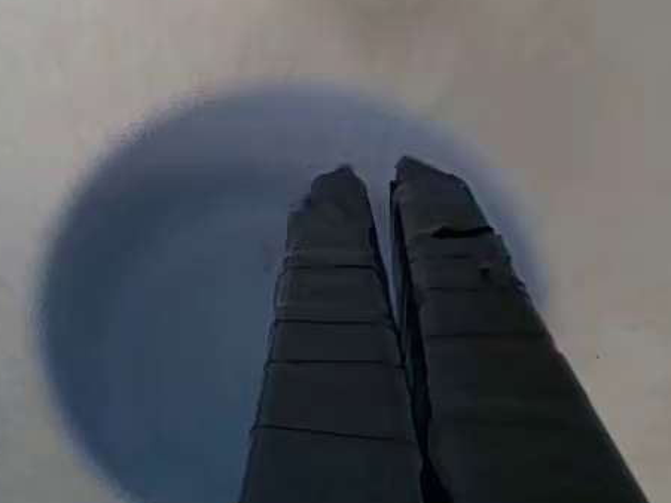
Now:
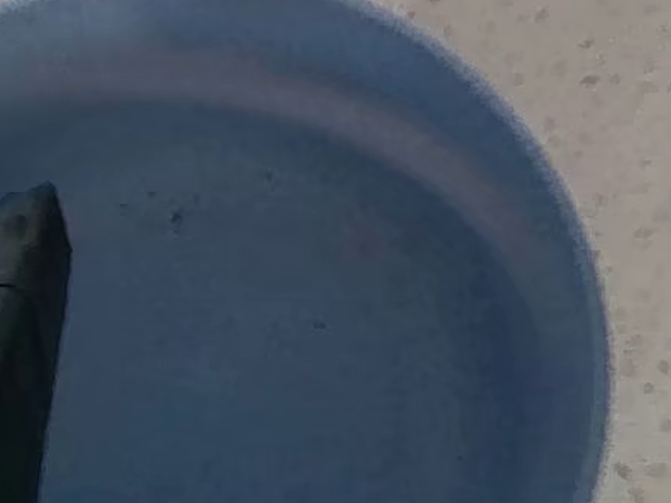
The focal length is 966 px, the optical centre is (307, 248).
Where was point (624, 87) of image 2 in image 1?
[577, 171]
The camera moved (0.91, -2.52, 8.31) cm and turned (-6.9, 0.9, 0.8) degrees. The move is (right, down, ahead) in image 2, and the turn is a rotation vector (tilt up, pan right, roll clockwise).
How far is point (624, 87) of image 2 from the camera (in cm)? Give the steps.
Match in image 1: (577, 171)
Lens distortion: small
With the camera's turn undone = (577, 171) rotated by (6.9, -0.9, -0.8) degrees = (563, 49)
Disparity in x = 563 - 624 = -61 px
Pixels from centre = 563 - 307 = 256 px
Depth = (focal length * move right - pixels from centre * move ahead) / disparity = (966 * 0.91 - 256 * 8.31) / (-61) = (879.06 - 2127.36) / (-61) = -1248.3 / (-61) = 20.5 cm
